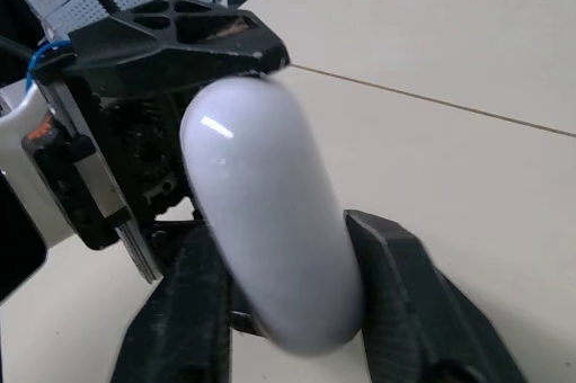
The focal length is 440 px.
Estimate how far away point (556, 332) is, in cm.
19.2
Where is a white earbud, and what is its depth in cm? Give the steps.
Position in the image: (271, 208)
Endpoints: (220, 81), (327, 351)
Size in the image = sqrt((327 - 220)^2 + (351 - 81)^2) = 290 px
True size: about 4.8 cm
Depth = focal length * true size / size in the image = 440 * 4.8 / 290 = 7.3 cm
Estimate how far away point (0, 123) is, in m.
0.14
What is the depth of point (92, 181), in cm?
14.1
